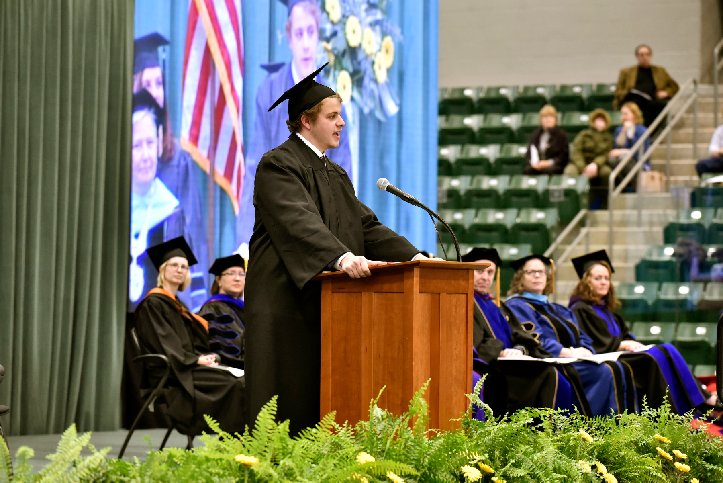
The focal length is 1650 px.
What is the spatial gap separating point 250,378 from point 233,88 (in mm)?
7435

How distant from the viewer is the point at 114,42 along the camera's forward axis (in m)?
12.1

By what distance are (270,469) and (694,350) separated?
12034 mm

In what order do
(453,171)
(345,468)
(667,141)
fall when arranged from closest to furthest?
1. (345,468)
2. (667,141)
3. (453,171)

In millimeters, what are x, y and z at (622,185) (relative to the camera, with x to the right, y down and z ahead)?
(3115, -664, 19703)

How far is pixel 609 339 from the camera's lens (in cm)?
1245

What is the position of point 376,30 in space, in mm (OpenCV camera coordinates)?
(142, -2047, 16031)

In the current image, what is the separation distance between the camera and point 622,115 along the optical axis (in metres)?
21.6

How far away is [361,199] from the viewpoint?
611 inches

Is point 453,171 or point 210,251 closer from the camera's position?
point 210,251

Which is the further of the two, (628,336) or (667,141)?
(667,141)

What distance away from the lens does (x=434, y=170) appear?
56.0 feet

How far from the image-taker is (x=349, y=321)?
205 inches

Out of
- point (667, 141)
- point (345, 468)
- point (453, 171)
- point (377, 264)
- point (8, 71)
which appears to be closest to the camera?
point (345, 468)

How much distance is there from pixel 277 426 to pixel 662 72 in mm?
19722

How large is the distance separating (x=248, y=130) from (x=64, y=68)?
75.3 inches

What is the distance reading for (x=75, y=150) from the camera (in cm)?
1159

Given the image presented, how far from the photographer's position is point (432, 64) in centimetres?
1725

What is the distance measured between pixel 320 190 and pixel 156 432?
695cm

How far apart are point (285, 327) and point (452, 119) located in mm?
20694

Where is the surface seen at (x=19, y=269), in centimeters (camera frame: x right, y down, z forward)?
(-227, 19, 1097)

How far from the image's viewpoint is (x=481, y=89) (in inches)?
1080

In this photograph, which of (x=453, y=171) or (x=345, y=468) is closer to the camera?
(x=345, y=468)
